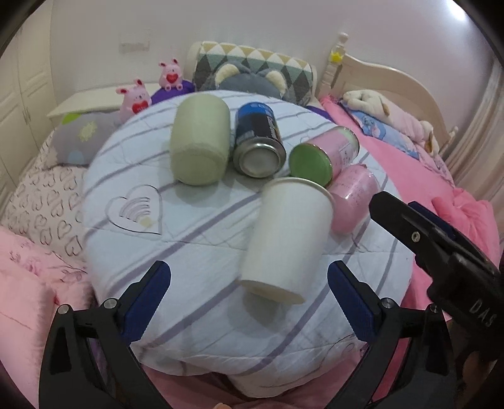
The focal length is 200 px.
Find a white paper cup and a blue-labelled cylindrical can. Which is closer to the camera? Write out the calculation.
White paper cup: pixel (291, 230), depth ≈ 13.4 cm
Blue-labelled cylindrical can: pixel (260, 155), depth ≈ 21.6 cm
Compare the depths: 13.4 < 21.6
Closer to the camera: white paper cup
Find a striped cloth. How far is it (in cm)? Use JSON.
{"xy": [207, 325], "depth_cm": 13.0}
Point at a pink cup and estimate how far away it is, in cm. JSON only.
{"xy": [352, 191], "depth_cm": 18.8}
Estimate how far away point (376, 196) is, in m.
0.097
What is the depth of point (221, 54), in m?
0.797
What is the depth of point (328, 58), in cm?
87.6
